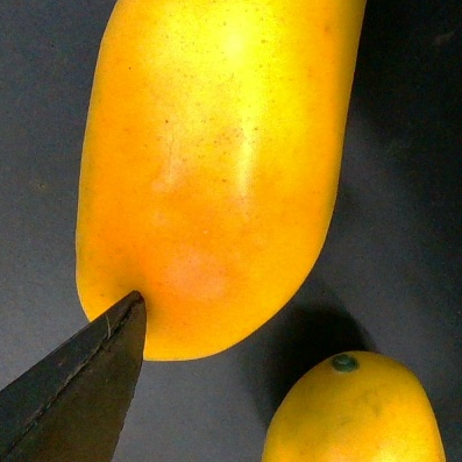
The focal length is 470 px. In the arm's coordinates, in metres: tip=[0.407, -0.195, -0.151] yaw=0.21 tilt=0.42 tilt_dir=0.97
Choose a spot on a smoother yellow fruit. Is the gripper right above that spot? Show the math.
Smoother yellow fruit: pixel (356, 418)
Where the gripper would land: (312, 288)
Offset right in the image: about 0.015 m
Offset up in the image: about -0.043 m
Image right, in the arm's axes = (cos(yaw), sin(yaw)) = (cos(0.21), sin(0.21)) = (0.978, 0.208)
Image up, in the arm's axes = (-sin(yaw), cos(yaw)) = (-0.208, 0.978)
Move = offset right * image right + offset up * image up = 0.015 * (0.978, 0.208) + (-0.043) * (-0.208, 0.978) = (0.024, -0.039) m
Goal = tip + move = (0.407, -0.195) + (0.024, -0.039) = (0.431, -0.234) m
Length of the move = sqrt(0.024^2 + (-0.039)^2) = 0.046 m
Lined up (within 0.02 m)? 0.046 >= 0.02, so no
